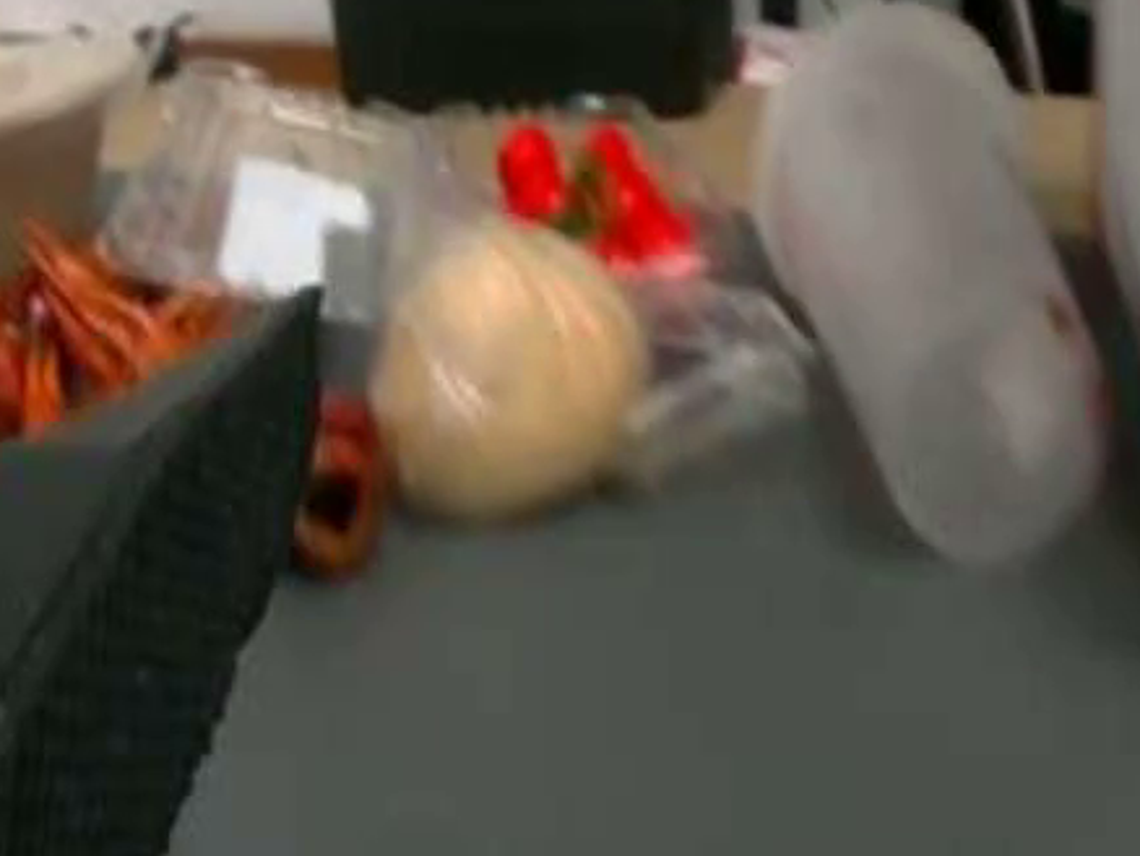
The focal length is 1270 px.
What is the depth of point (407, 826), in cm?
24.7
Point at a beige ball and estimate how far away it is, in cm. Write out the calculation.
Location: (511, 370)
Edge pixels: (386, 336), (626, 416)
Apparent span = √((626 − 386)² + (416 − 336)²) = 253 px
Physical span ≈ 6.8 cm
Depth = focal length × physical span ÷ apparent span = 1270 × 6.8 ÷ 253 = 34.1 cm
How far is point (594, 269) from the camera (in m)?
0.364
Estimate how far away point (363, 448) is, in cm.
33.0
